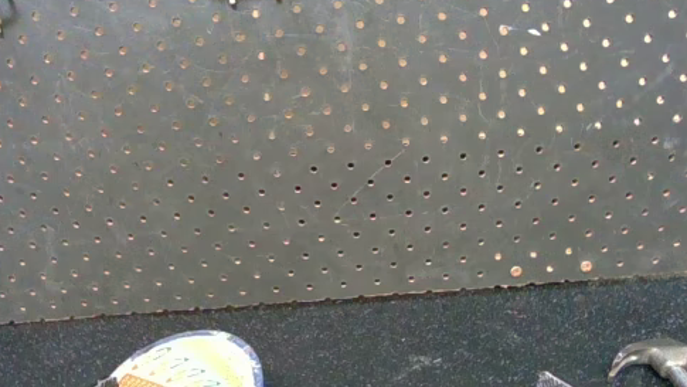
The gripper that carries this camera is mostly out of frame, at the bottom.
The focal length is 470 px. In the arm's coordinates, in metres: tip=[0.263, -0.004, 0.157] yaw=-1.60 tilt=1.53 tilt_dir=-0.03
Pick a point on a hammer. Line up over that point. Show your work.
Hammer: at (662, 353)
Where the gripper would land: below the picture
Error right in the picture: about 0.177 m
Error up in the picture: about 0.126 m
Picture right, in the arm's axes = (cos(yaw), sin(yaw)) = (cos(-1.60), sin(-1.60)) = (-0.029, -1.000)
Picture up, in the arm's axes = (-sin(yaw), cos(yaw)) = (1.000, -0.029)
Move = error right * picture right + error up * picture up = 0.177 * (-0.029, -1.000) + 0.126 * (1.000, -0.029) = (0.121, -0.181) m
Target = tip + move = (0.263, -0.004) + (0.121, -0.181) = (0.384, -0.185) m
Length of the move = sqrt(0.121^2 + (-0.181)^2) = 0.218 m
Lined up to begin with (within 0.02 m)? 0.218 >= 0.02, so no
